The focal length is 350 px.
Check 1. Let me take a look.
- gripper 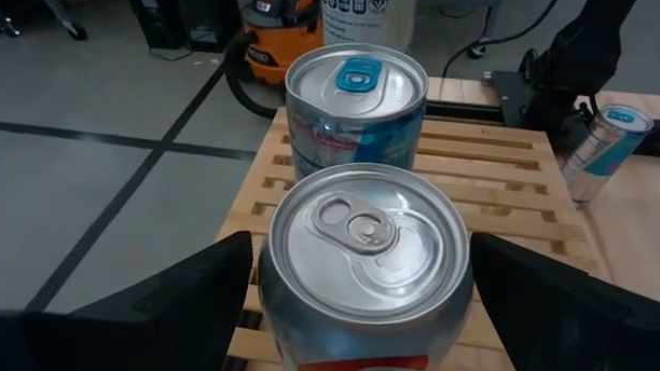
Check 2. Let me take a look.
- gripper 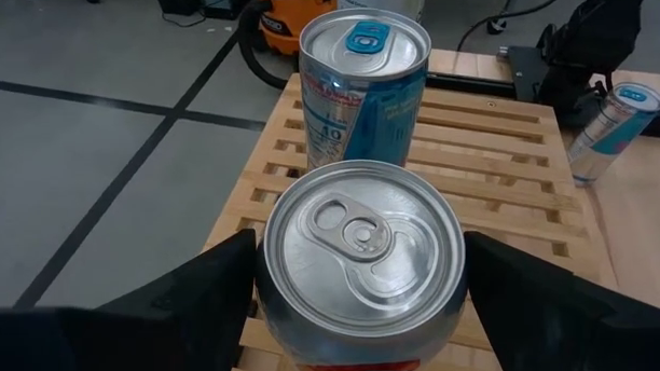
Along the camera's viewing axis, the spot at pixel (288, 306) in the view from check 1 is 0.086 m out.
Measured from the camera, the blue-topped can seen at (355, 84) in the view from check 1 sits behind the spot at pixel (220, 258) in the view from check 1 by 0.041 m.
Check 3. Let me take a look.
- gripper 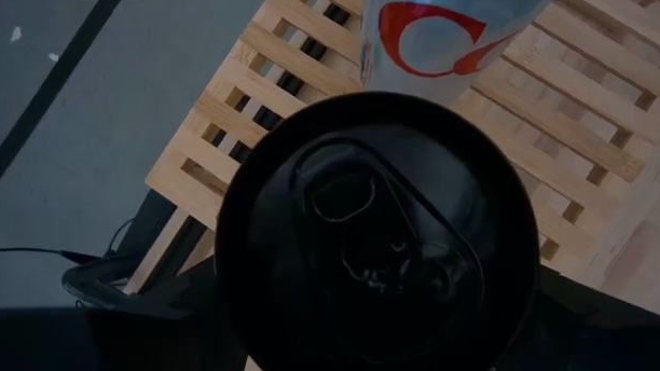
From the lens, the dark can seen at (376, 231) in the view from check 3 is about 0.063 m away.
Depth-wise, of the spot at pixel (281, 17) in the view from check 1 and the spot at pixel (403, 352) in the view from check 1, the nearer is the spot at pixel (403, 352) in the view from check 1.
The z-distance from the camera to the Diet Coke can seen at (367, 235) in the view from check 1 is 0.093 m.
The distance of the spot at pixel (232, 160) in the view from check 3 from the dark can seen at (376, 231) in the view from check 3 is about 0.173 m.
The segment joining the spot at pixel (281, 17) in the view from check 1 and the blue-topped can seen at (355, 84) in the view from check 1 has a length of 2.081 m.
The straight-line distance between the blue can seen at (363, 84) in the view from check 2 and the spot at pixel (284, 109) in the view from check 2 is 0.209 m.
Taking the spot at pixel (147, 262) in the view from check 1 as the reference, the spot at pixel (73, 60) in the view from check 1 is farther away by 1.239 m.
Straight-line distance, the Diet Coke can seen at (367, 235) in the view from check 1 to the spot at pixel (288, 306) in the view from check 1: 0.027 m.
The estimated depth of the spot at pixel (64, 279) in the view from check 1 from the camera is 1.372 m.
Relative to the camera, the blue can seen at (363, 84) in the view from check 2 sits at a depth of 0.125 m.
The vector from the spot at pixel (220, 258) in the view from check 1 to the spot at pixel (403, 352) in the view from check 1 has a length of 0.049 m.
